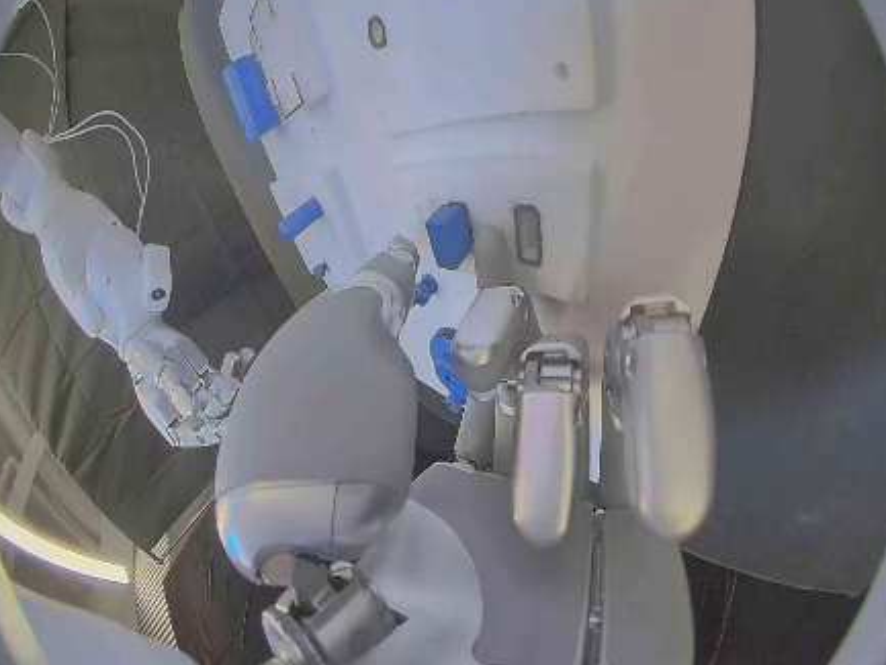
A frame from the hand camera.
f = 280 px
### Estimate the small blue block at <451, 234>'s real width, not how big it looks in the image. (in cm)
1.9 cm

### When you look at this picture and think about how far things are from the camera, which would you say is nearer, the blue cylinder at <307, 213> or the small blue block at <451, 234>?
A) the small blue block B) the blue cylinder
A

